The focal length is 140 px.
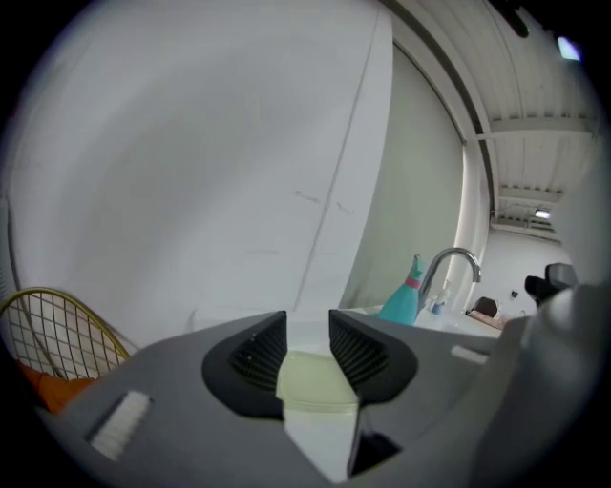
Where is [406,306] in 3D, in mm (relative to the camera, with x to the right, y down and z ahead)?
(201, 129, 243)

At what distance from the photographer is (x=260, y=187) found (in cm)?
18.4

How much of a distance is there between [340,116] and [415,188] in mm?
592

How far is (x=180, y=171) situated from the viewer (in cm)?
13.6

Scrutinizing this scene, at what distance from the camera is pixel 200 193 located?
0.154 m

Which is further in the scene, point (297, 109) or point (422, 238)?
point (422, 238)

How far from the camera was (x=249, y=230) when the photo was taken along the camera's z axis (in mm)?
190

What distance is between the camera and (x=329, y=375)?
0.146 m

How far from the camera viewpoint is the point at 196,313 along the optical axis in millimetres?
167

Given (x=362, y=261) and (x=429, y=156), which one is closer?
(x=362, y=261)

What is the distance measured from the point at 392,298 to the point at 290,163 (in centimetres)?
32.0

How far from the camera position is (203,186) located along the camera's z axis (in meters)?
0.154

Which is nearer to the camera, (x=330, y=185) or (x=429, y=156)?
(x=330, y=185)

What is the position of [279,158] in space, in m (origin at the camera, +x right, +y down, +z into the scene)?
(-0.039, -0.120, 0.185)

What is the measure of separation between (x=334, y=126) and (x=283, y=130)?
95 mm

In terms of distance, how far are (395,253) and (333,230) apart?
0.483 m

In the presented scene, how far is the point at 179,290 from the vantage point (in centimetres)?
16.1
